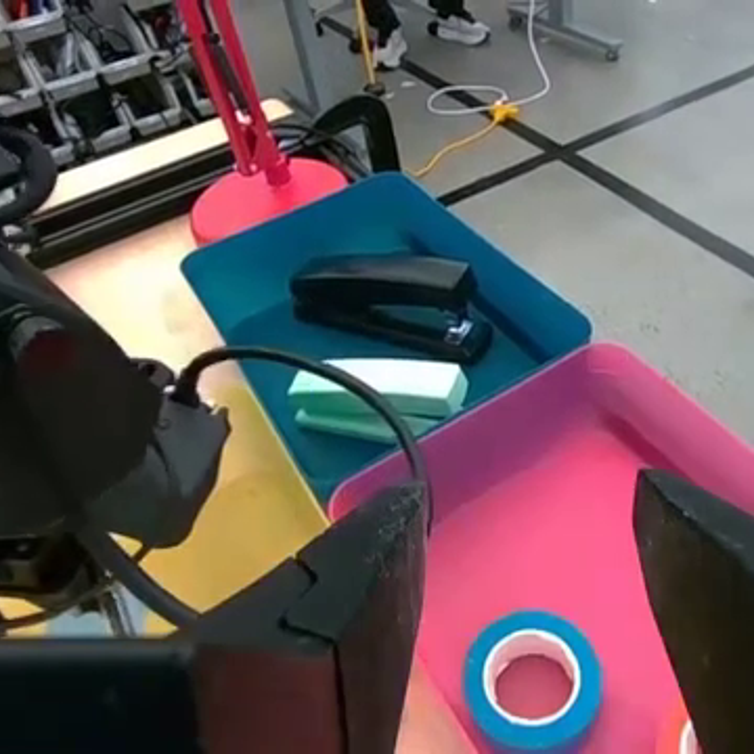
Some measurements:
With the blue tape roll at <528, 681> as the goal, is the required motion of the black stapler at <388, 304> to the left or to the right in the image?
right
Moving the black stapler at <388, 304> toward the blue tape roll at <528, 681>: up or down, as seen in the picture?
down
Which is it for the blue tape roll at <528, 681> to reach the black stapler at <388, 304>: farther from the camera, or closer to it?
farther
